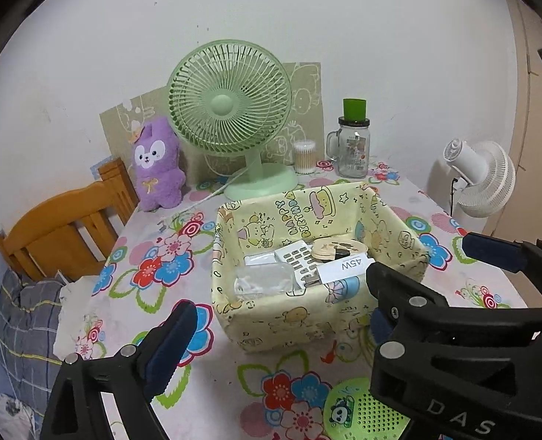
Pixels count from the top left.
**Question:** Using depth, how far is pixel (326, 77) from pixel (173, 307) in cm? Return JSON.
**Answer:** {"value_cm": 61.7}

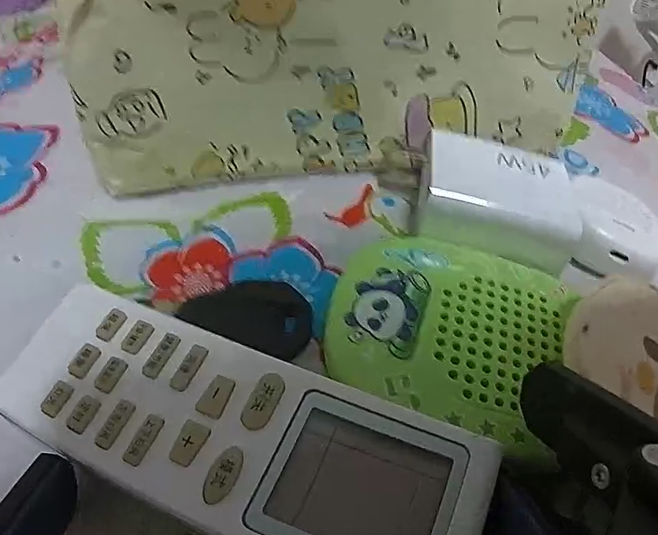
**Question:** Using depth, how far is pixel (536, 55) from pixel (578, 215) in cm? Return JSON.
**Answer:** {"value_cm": 6.4}

